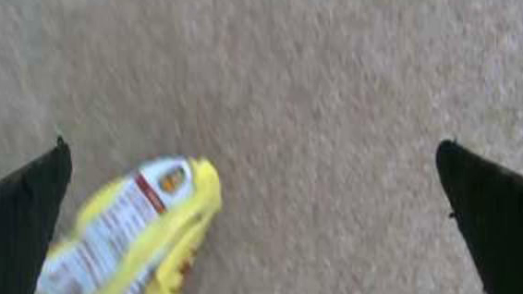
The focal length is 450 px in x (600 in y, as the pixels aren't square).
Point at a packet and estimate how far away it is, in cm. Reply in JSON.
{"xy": [131, 273], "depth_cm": 21.4}
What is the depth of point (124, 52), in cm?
24.0
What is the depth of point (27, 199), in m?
0.10
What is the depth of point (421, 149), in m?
0.25
